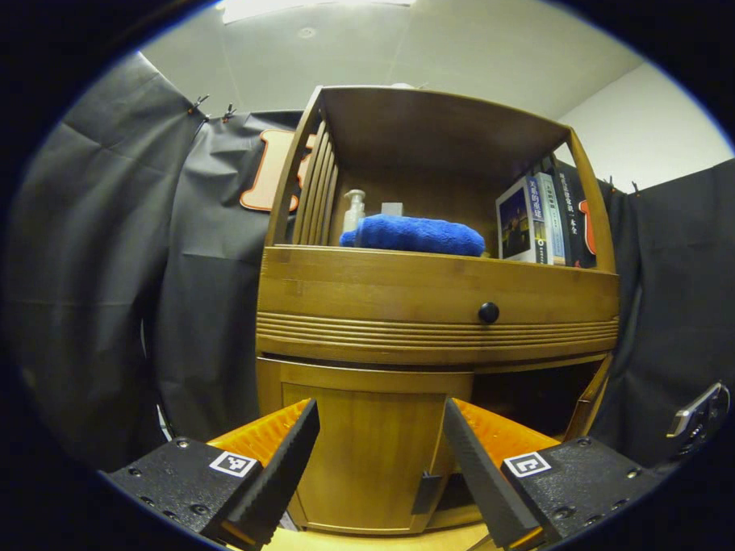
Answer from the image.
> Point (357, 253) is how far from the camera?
About 11.4 inches.
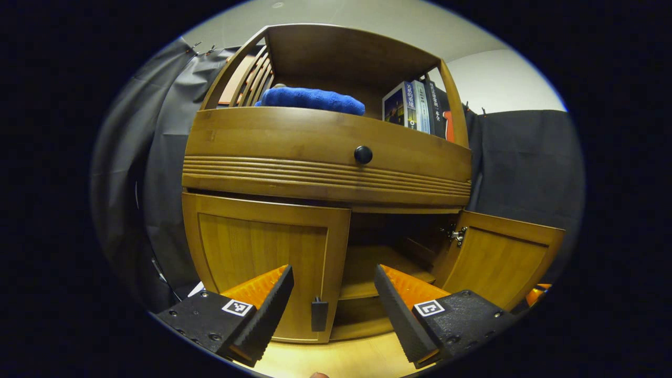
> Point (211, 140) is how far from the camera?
About 7.3 inches.
